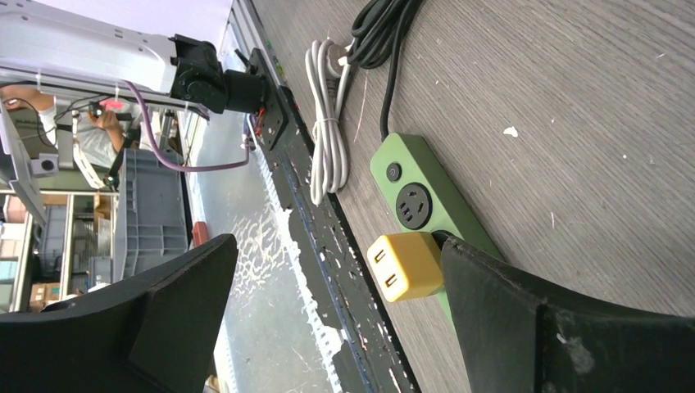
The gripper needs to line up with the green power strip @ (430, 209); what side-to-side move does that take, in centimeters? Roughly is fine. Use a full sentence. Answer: The sideways correction needed to align the end effector with the green power strip @ (430, 209) is 7 cm to the right.
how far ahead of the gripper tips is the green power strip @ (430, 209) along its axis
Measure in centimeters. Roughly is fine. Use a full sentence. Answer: Along the tool axis, the green power strip @ (430, 209) sits beyond the tool tip by 8 cm.
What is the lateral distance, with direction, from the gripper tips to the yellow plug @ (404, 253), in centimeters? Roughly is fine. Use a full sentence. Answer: The side-to-side move that centers the gripper on the yellow plug @ (404, 253) is 4 cm to the right.
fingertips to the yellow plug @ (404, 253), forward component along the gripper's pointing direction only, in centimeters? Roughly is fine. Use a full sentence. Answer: The yellow plug @ (404, 253) lies ahead of the gripper tips, along the gripper axis, by 4 cm.
